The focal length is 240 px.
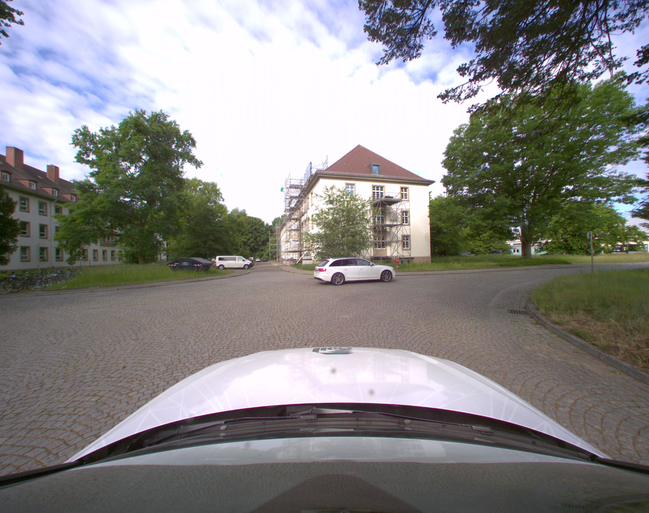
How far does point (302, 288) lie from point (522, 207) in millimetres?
27063

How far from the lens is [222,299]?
8792mm

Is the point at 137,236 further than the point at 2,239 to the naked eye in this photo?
Yes

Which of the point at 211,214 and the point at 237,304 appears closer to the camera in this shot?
the point at 237,304

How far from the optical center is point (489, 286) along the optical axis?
10950mm

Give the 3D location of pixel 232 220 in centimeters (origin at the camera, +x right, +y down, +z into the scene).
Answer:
(-2470, -883, 6200)

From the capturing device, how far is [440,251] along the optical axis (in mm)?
55459

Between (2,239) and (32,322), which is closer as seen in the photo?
(32,322)

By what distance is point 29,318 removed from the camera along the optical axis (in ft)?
21.7

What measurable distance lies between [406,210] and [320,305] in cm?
3091

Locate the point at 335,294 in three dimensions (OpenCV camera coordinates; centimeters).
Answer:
(23, 152, 951)

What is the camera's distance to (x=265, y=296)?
358 inches

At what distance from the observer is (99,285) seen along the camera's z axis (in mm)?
15299

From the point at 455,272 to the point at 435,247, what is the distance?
30492 mm

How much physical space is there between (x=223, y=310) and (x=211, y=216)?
157ft

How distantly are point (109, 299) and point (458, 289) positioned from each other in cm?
1415

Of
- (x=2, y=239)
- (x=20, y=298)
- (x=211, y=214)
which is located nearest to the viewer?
(x=20, y=298)

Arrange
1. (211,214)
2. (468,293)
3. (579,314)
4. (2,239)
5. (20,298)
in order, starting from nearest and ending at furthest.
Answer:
(579,314), (468,293), (20,298), (2,239), (211,214)

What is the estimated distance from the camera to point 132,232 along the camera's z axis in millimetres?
30933

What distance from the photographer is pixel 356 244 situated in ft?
82.7

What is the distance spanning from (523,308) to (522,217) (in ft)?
73.5

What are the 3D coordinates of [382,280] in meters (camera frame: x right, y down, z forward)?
(2.93, 1.35, 13.23)

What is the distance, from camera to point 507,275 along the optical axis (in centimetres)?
1512
